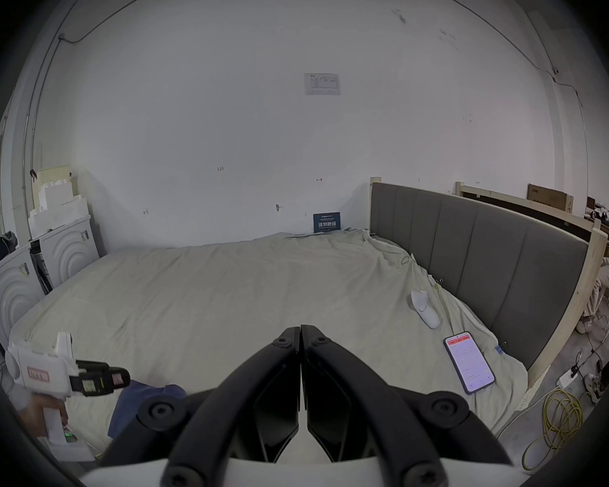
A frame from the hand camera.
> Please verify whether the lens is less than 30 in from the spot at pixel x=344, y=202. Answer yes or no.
No.
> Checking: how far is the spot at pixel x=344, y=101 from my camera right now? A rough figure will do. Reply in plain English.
From the viewpoint of this photo, the spot at pixel x=344, y=101 is 41 in away.
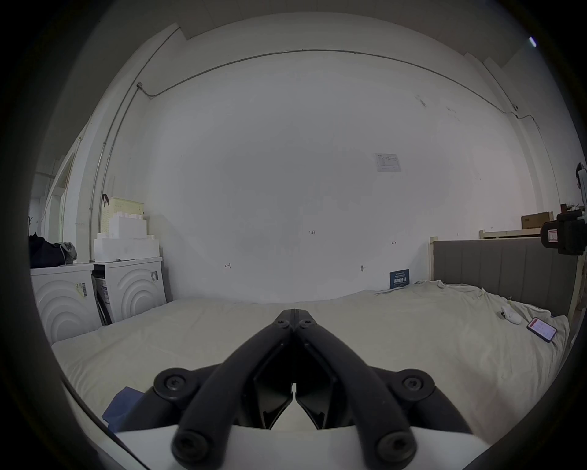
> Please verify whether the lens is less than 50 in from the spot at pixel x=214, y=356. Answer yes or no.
Yes.
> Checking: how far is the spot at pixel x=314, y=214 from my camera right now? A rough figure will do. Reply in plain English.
From the viewpoint of this photo, the spot at pixel x=314, y=214 is 48 in away.
